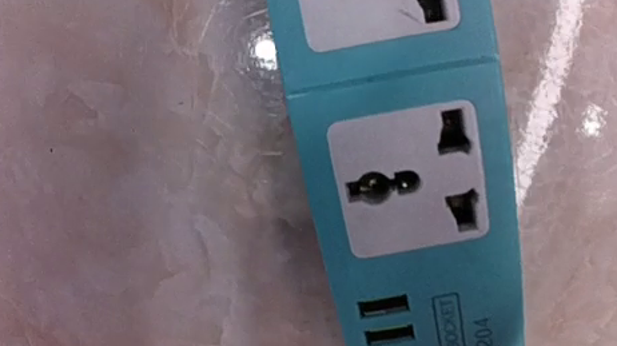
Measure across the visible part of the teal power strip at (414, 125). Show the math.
Real span ≈ 4.7 cm
Edge pixels: (298, 147), (506, 109)
Span in pixels = sqrt((506 - 298)^2 + (147 - 109)^2) = 211 px
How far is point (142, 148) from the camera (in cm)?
13.8
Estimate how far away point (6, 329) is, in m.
0.159
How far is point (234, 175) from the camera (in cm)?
13.9
